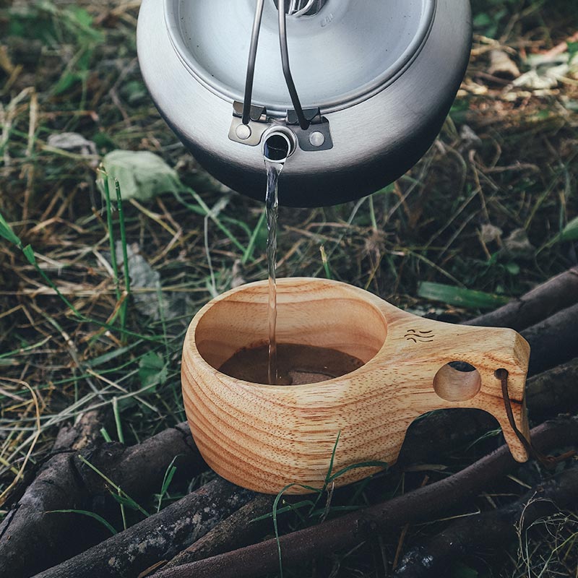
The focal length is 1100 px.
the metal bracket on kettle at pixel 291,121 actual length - 4.0 centimeters
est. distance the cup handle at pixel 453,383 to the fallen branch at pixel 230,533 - 11.0 centimeters
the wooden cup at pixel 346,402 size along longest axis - 13.9 centimeters
